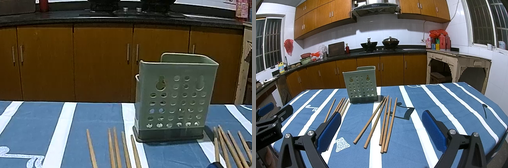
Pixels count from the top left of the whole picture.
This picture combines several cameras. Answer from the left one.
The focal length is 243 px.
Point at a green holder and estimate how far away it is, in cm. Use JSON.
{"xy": [171, 98], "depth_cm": 38.1}
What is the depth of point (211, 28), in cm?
143.8
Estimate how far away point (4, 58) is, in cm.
153.0
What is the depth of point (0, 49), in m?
1.502
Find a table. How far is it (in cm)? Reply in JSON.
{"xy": [34, 142], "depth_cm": 40.4}
